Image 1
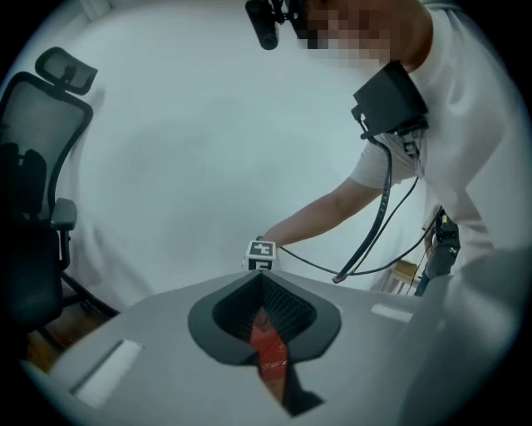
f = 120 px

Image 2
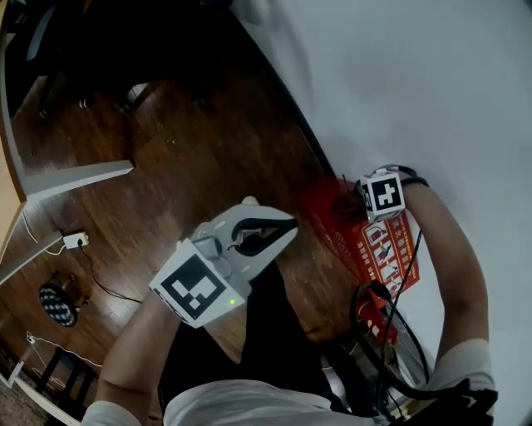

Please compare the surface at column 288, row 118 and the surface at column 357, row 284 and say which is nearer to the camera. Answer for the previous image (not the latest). The surface at column 288, row 118
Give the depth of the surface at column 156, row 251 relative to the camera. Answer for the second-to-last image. 33.0 centimeters
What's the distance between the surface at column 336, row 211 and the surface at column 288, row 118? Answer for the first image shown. 39.6 centimeters
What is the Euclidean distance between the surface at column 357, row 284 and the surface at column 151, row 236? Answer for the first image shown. 105.3 centimeters
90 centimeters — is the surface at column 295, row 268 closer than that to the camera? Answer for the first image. Yes
